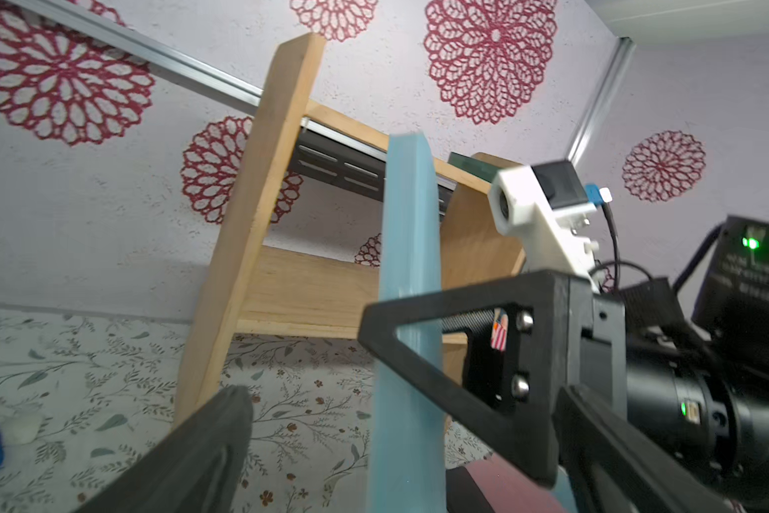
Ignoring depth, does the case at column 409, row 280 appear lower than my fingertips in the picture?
No.
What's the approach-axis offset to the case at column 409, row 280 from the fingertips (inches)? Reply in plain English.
Roughly 2.1 in ahead of the tips.
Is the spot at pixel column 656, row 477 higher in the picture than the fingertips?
No.
